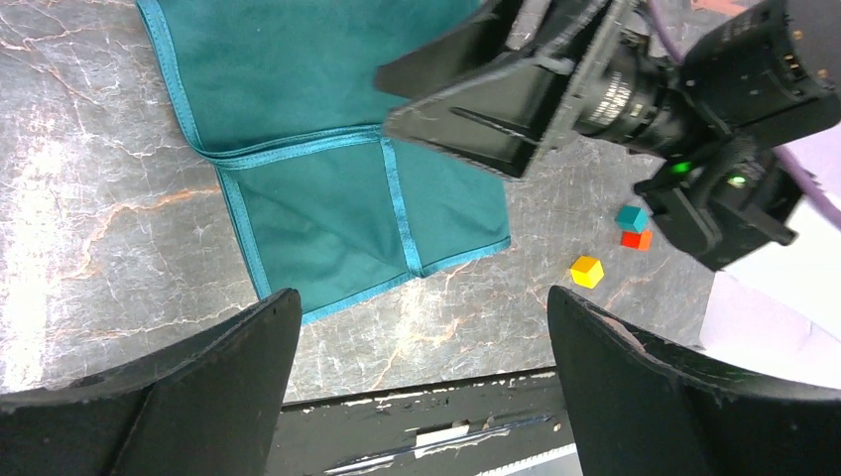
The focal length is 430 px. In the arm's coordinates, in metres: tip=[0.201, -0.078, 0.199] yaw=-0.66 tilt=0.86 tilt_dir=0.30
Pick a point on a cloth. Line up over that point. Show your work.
Cloth: pixel (363, 212)
Spot straight below the gripper: (274, 220)
Error right in the picture ≈ 0.070 m
Error up in the picture ≈ -0.001 m
Picture right, in the arm's axes = (cos(yaw), sin(yaw)) = (cos(-0.66), sin(-0.66)) = (0.790, -0.613)
Picture up, in the arm's axes = (-sin(yaw), cos(yaw)) = (0.613, 0.790)
Move = error right × picture right + error up × picture up = 0.070 × (0.790, -0.613) + (-0.001) × (0.613, 0.790) = (0.055, -0.044) m
New position = tip + move = (0.201, -0.078) + (0.055, -0.044) = (0.256, -0.122) m
Distance to move = √(0.055² + (-0.044)²) = 0.070 m
Lined up to begin with (within 0.02 m)? 0.070 ≥ 0.02, so no
